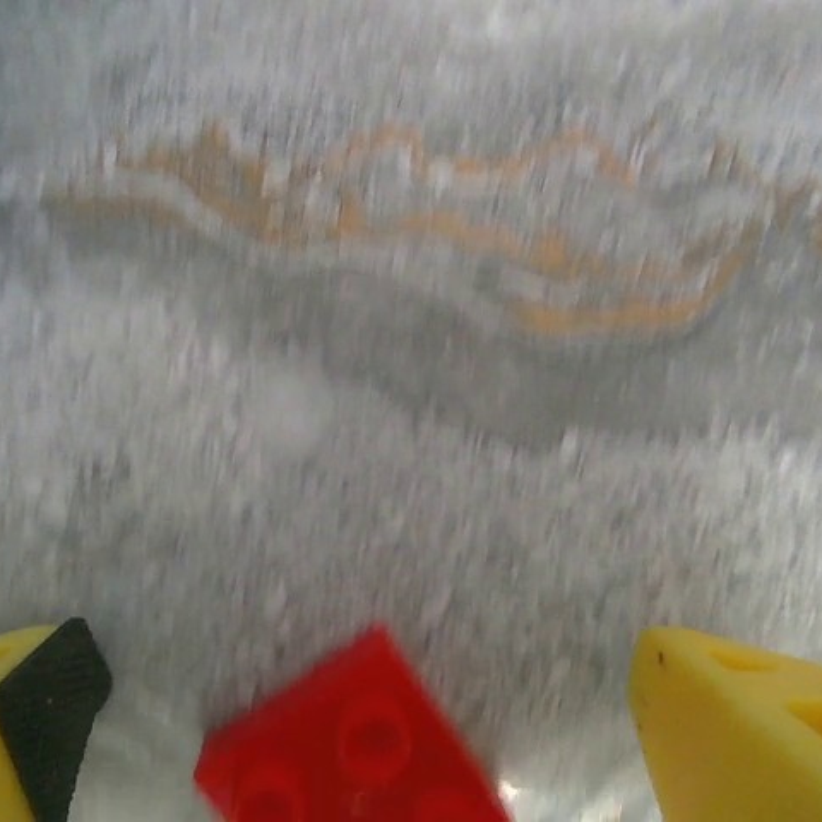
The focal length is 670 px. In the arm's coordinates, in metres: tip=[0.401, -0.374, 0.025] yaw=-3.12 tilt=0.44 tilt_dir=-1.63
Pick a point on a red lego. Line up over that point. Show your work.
Red lego: pixel (351, 744)
Going straight down, the gripper lands at: (356, 664)
Error right in the image: about -0.001 m
Error up in the image: about -0.007 m
Image right, in the arm's axes = (cos(yaw), sin(yaw)) = (cos(-3.12), sin(-3.12)) = (-1.000, -0.022)
Image up, in the arm's axes = (-sin(yaw), cos(yaw)) = (0.022, -1.000)
Move = error right * image right + error up * image up = -0.001 * (-1.000, -0.022) + (-0.007) * (0.022, -1.000) = (0.001, 0.007) m
Goal = tip + move = (0.401, -0.374) + (0.001, 0.007) = (0.402, -0.367) m
Length of the move = sqrt(0.001^2 + 0.007^2) = 0.007 m
Lined up before the move (within 0.02 m)? 0.007 < 0.02, so yes
